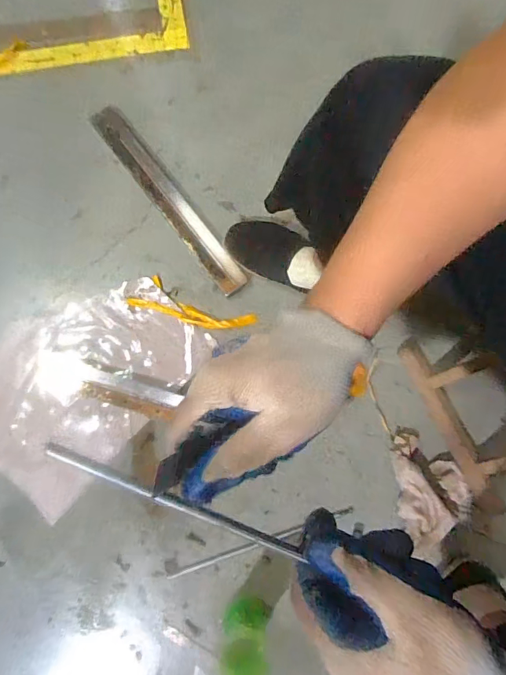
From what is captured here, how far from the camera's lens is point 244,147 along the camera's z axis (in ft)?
2.839

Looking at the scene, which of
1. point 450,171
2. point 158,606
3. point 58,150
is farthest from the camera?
point 58,150

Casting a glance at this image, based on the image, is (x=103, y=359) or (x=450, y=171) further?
(x=103, y=359)

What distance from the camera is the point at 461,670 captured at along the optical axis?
0.225 metres

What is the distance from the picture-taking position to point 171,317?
806 millimetres

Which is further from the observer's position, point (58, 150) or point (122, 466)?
point (58, 150)

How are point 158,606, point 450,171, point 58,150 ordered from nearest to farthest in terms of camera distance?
point 450,171
point 158,606
point 58,150

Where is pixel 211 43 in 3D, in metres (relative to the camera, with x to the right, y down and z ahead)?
(-0.086, -0.612, 0.912)

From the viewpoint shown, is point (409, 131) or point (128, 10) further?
point (128, 10)

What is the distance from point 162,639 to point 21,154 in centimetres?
90.6

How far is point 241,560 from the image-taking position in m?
0.735

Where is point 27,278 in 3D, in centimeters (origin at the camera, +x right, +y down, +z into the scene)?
(-41.7, -11.0, 81.0)

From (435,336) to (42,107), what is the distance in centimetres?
87.3

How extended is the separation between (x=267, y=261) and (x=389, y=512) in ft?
1.599

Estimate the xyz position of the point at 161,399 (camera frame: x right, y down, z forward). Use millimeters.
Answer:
(-159, 107, 763)

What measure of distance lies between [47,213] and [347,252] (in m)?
0.746

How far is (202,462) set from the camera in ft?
0.819

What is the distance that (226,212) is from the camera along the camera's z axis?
2.728ft

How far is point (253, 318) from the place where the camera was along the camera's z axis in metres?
0.797

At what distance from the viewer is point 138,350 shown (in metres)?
0.793

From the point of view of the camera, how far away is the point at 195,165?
849 millimetres

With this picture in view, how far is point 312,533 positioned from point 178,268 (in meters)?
0.618

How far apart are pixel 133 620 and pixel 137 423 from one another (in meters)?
0.313
